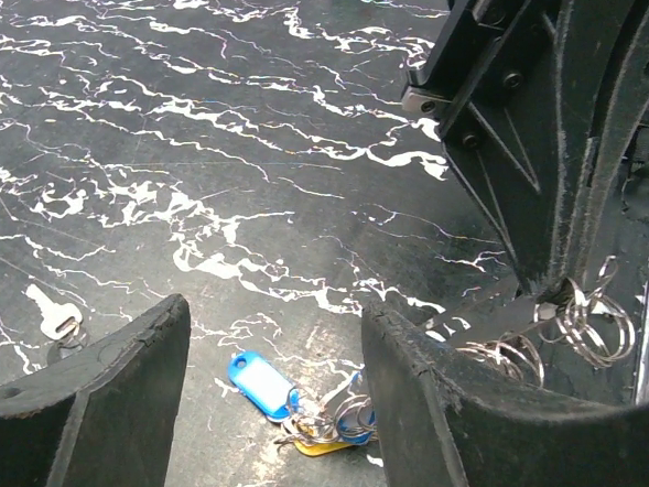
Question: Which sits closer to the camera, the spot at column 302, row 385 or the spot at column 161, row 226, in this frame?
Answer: It's the spot at column 302, row 385.

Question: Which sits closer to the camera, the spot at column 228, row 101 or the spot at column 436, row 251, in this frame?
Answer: It's the spot at column 436, row 251.

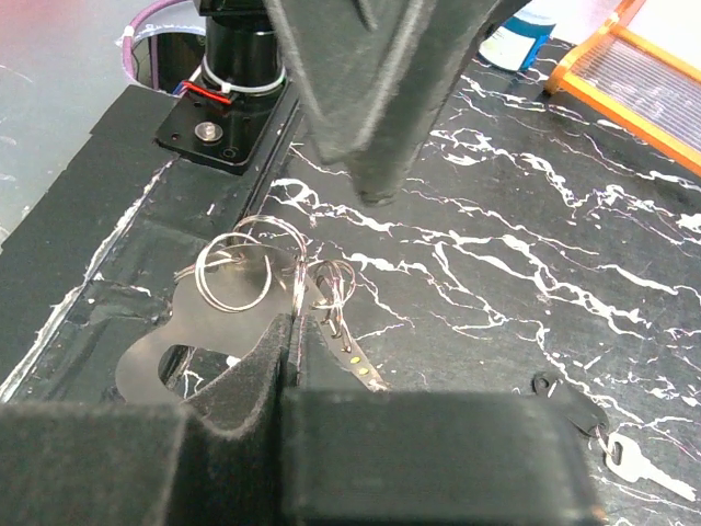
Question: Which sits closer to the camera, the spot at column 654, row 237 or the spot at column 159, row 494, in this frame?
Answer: It's the spot at column 159, row 494.

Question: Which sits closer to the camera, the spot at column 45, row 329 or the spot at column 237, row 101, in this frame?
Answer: It's the spot at column 45, row 329.

